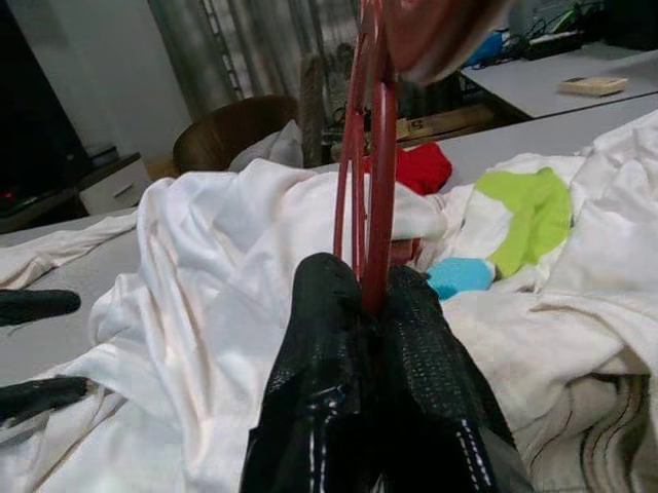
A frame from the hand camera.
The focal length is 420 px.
From the camera's viewpoint, the farther of the red rods @ column 372, row 185 and the point at column 565, row 85 is the point at column 565, row 85.
The camera depth at the point at column 606, row 404 is 175mm.
In this image, the depth of the point at column 612, row 454 is roughly 182mm.
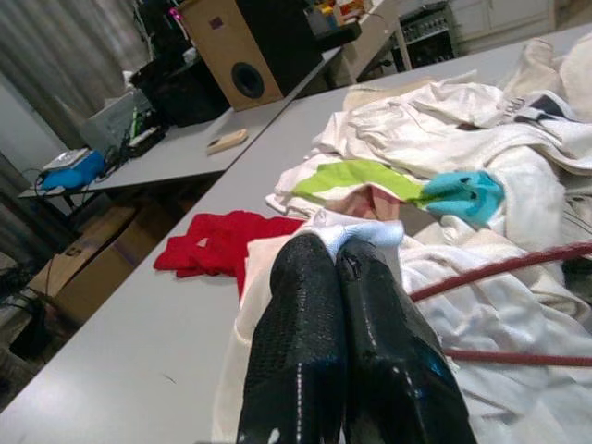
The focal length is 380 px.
From the camera's viewpoint, the farther of the point at column 356, row 389 and the point at column 359, row 240 is the point at column 359, row 240.
The camera depth at the point at column 360, row 191 is 389mm.
In this image, the depth of the wooden loudspeaker @ column 245, row 46 is roughly 1005mm.
